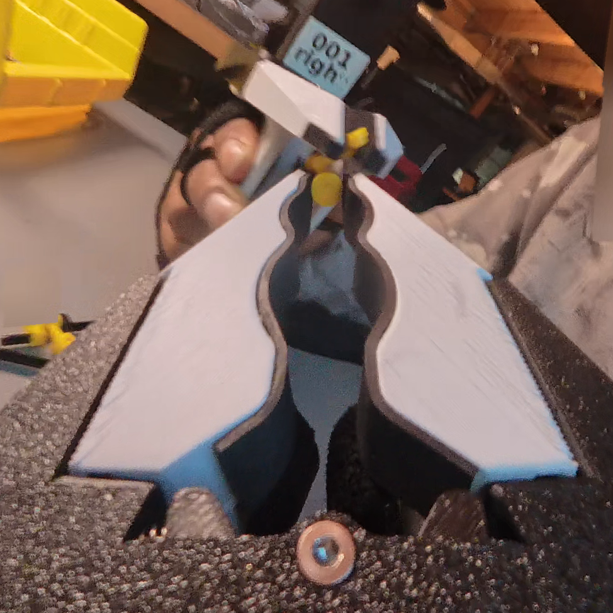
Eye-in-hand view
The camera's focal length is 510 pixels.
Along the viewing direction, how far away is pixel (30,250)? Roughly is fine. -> ~28cm
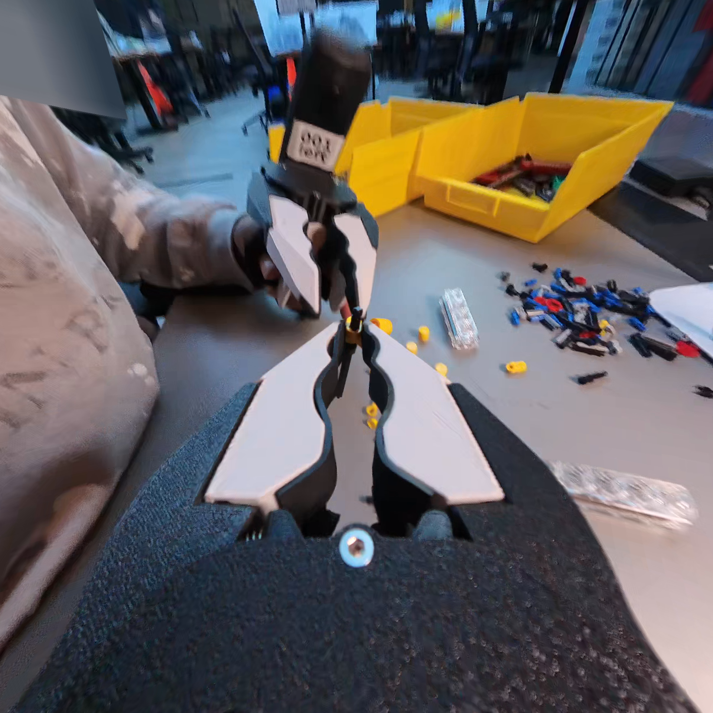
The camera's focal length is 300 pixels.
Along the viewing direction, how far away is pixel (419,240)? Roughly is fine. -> ~42cm
